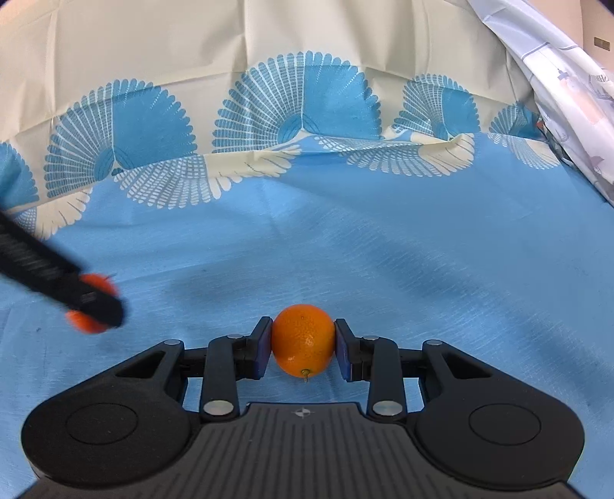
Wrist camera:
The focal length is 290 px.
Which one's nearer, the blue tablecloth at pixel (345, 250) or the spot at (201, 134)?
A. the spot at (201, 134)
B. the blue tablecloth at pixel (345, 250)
B. the blue tablecloth at pixel (345, 250)

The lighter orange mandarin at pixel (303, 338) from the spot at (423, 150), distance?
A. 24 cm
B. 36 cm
B. 36 cm

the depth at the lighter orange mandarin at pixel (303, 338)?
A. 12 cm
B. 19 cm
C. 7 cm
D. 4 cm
A. 12 cm

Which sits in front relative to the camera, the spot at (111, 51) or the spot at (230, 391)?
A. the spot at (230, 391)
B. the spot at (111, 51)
A. the spot at (230, 391)

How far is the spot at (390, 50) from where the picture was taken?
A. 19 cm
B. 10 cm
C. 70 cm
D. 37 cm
D. 37 cm

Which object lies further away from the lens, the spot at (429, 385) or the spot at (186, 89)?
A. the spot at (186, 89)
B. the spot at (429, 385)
A. the spot at (186, 89)

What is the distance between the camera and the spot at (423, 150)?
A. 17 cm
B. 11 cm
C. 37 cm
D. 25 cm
C. 37 cm

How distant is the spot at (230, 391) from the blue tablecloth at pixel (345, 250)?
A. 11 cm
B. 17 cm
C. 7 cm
B. 17 cm

